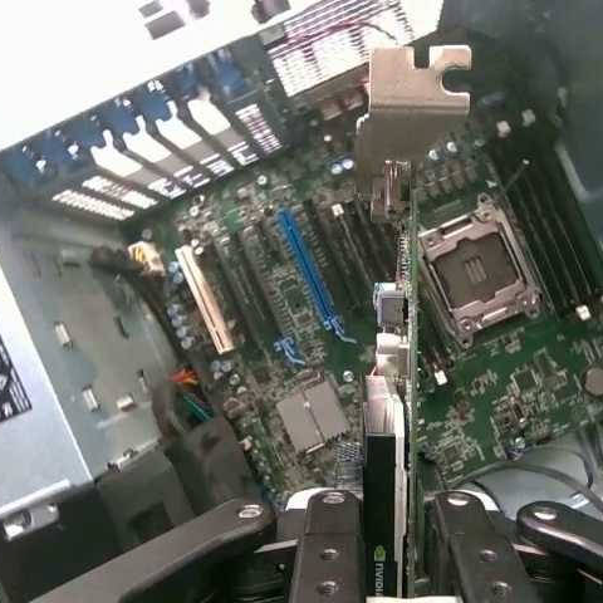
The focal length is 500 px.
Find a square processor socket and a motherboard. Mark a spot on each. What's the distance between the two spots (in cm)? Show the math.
Square processor socket: at (478, 270), depth ≈ 37.4 cm
Motherboard: at (270, 263), depth ≈ 38.2 cm
Difference across the image ≈ 15.8 cm
Depth difference = 38.2 − 37.4 = 0.8 cm
Distance = √(difference across the image² + depth difference²) = √(15.8² + 0.8²) = 15.8 cm
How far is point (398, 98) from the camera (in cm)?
11.5
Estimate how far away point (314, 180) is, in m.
0.38
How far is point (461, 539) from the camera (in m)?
0.09
